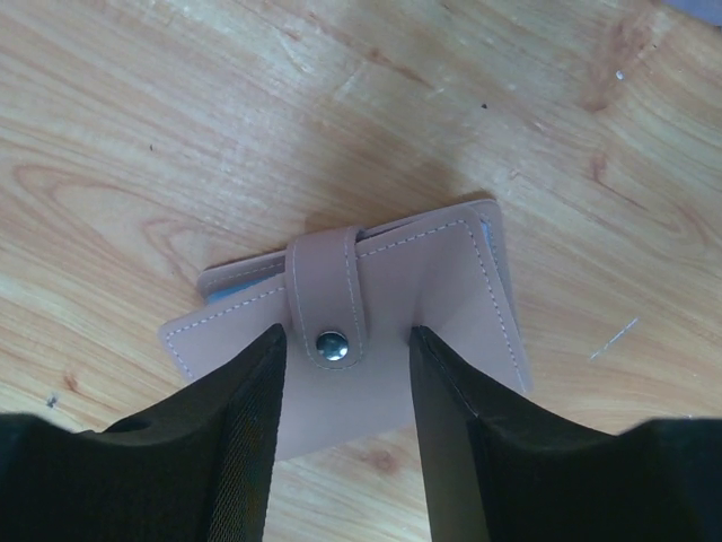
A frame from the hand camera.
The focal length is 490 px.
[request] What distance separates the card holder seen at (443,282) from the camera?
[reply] roughly 5.7 in
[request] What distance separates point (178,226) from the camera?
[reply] roughly 6.4 in
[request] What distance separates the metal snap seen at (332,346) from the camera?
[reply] roughly 5.8 in
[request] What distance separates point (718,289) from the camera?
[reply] roughly 6.7 in
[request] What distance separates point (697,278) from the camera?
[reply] roughly 6.6 in
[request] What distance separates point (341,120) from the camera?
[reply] roughly 5.8 in
